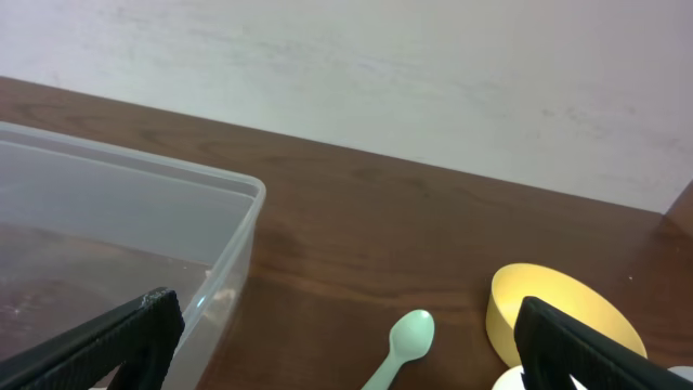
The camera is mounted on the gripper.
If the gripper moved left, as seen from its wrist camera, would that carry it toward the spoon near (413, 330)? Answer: No
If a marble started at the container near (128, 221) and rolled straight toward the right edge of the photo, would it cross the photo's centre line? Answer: Yes
